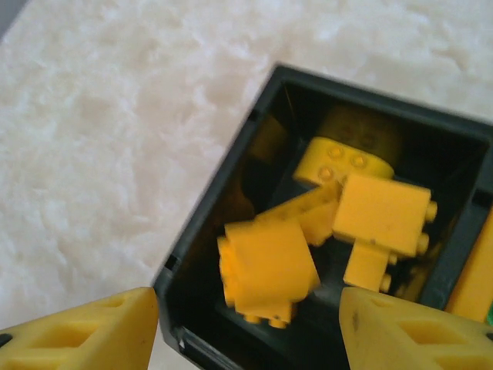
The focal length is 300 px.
[request] Still short of the black bin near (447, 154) after the jaws advance 4 centimetres straight ahead? Answer yes or no.
[reply] yes
[request] What's the remaining forward stroke to the yellow lego near (266, 264) (cm)?
[reply] 5.6 centimetres
[request] lateral/vertical alignment correction for the black bin
Measure in cm.
[reply] right: 10.3 centimetres; up: 2.1 centimetres
[request] From the jaws, how far left or right is the yellow lego near (266, 264) (cm)?
[reply] right: 1.0 centimetres
